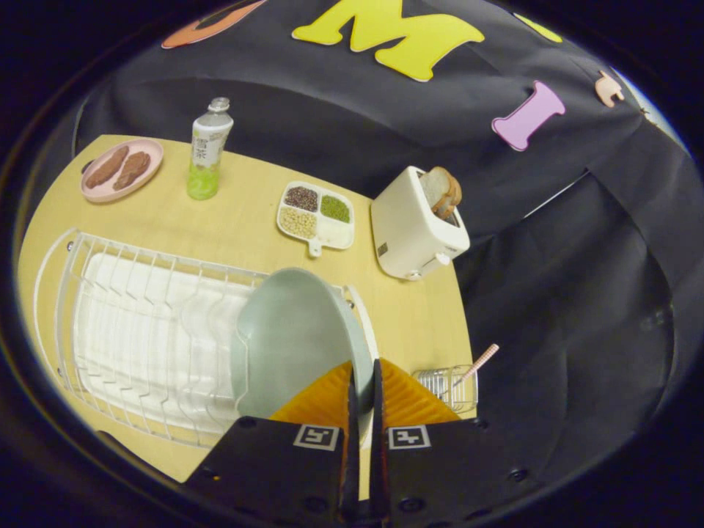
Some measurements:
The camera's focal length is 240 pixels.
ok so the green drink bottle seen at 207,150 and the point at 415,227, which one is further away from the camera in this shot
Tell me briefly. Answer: It's the point at 415,227.
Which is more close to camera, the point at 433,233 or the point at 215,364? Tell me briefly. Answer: It looks like the point at 215,364 is nearer.
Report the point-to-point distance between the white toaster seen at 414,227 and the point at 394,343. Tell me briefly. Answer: That's roughly 11 inches.
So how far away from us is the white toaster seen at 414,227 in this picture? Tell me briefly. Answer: Maybe 18 inches.
